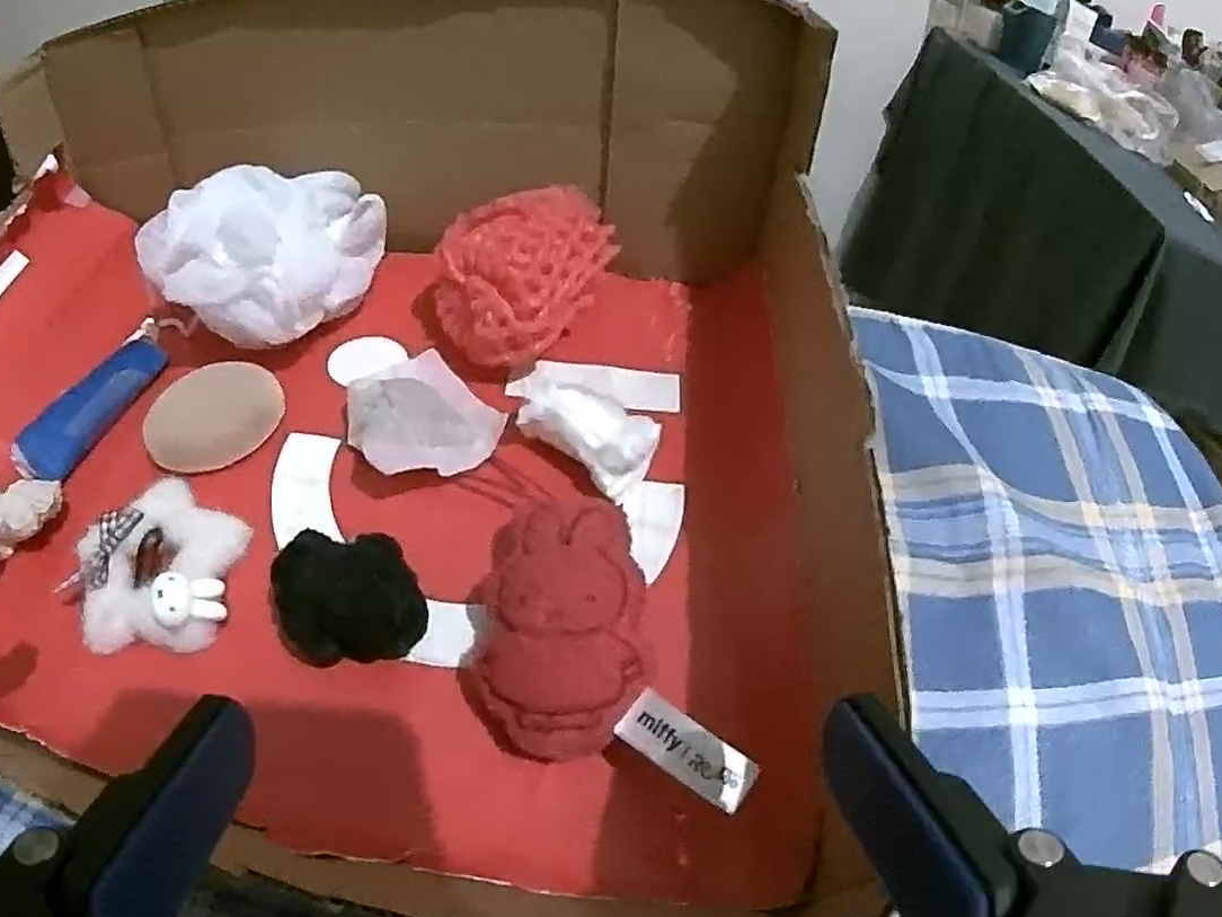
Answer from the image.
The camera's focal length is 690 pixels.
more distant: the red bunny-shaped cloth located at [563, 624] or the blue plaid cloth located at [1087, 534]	blue plaid cloth
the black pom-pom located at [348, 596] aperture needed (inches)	1.7
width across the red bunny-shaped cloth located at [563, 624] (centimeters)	4.0
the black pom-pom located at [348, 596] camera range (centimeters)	16.9
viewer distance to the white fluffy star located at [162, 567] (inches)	7.4
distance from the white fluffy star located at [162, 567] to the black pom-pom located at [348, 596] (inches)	2.7
